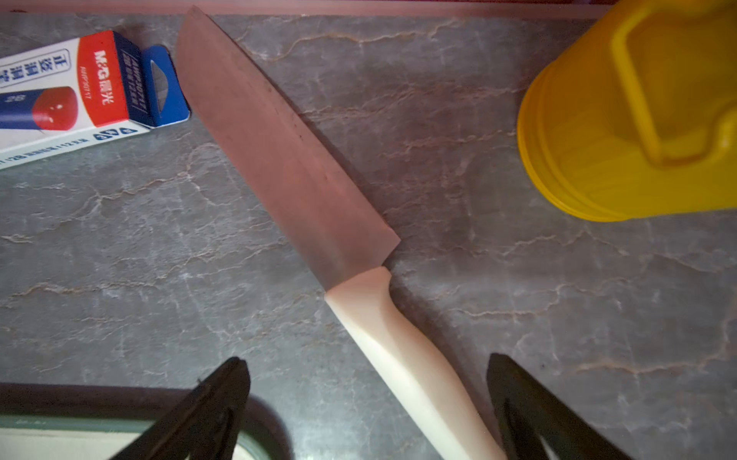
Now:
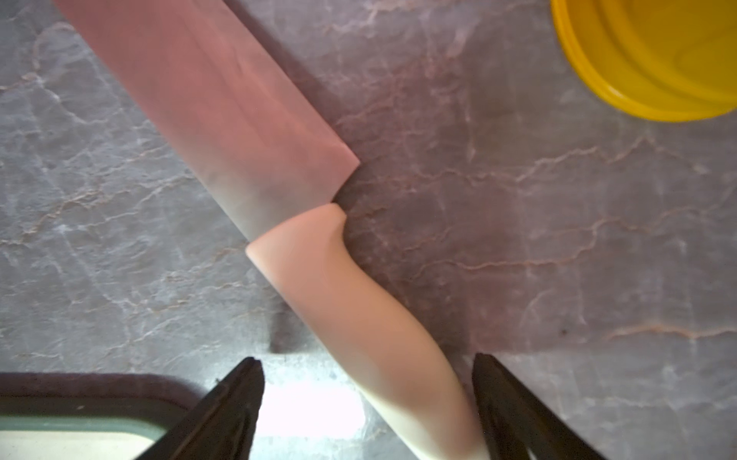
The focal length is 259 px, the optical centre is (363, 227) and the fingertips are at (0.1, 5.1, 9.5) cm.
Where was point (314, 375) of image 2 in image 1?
[359, 395]
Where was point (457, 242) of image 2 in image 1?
[464, 296]
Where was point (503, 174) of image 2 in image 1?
[494, 250]
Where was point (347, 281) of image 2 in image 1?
[394, 319]
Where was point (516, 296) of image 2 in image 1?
[507, 337]
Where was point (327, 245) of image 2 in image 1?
[381, 293]
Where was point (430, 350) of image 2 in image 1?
[448, 372]
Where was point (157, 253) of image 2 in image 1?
[252, 296]
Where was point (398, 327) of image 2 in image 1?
[427, 354]
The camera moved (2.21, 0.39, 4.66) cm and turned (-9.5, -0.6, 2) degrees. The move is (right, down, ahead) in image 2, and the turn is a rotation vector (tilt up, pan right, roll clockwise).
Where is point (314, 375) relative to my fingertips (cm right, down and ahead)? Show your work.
Match in image 1: (359, 395)
Lens distortion: small
With the camera's turn undone = (359, 395) rotated by (9.5, 0.6, -2) degrees = (367, 339)
Parallax in x = 367 - 314 = 53 px
Pixels from centre = 367 - 363 = 4 px
Depth = (focal length * move right - pixels from centre * move ahead) / parallax = (259 * 2.21 - 4 * 4.66) / 53 = (572.39 - 18.64) / 53 = 553.75 / 53 = 10.4 cm
Right of the camera: about -2.0 cm
Down from the camera: about 5.6 cm
Offset = (right, down, depth) - fingertips = (-2.0, 5.6, 10.4) - (0.1, 5.1, 9.5) = (-2.1, 0.5, 0.9) cm
Between the fingers? maybe
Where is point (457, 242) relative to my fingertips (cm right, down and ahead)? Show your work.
Match in image 1: (464, 296)
Lens distortion: small
With the camera's turn undone = (464, 296) rotated by (9.5, 0.6, -2) degrees = (466, 248)
Parallax in x = 466 - 457 = 9 px, too small to triangulate
Estimated depth: about 9.8 cm
Right of the camera = (x - centre x) * depth / focal length = (457 - 363) * 9.8 / 259 = 3.6 cm
Down from the camera = (y - centre y) * depth / focal length = (242 - 227) * 9.8 / 259 = 0.6 cm
Offset = (right, down, depth) - fingertips = (3.6, 0.6, 9.8) - (0.1, 5.1, 9.5) = (3.5, -4.5, 0.3) cm
Between the fingers? no
